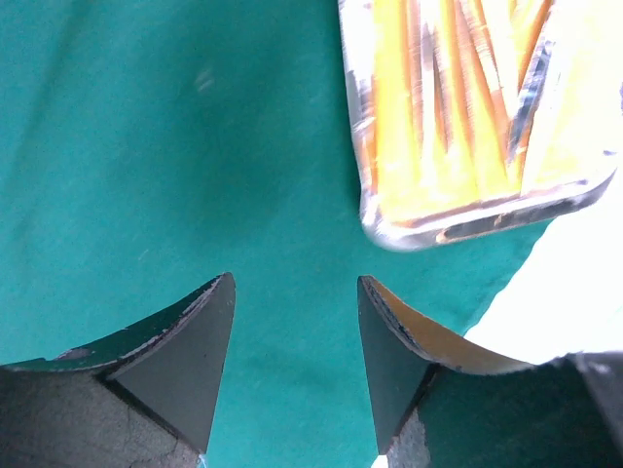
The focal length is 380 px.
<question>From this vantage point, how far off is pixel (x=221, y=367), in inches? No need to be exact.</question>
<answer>Maybe 5 inches.</answer>
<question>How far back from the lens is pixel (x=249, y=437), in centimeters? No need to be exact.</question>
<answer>It's 26 centimeters away.</answer>
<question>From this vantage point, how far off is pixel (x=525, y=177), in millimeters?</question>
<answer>I'd say 222 millimeters.</answer>
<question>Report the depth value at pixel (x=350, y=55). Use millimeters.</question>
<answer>Close to 173 millimeters.</answer>
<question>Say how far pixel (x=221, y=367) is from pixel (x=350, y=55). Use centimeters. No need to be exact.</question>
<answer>14 centimeters</answer>
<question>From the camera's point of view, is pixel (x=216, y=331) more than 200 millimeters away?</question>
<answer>Nope.</answer>
